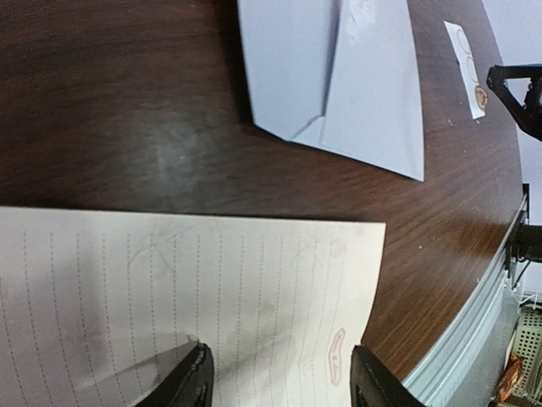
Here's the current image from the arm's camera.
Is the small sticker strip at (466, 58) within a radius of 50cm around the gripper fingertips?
yes

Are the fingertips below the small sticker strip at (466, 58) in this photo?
yes

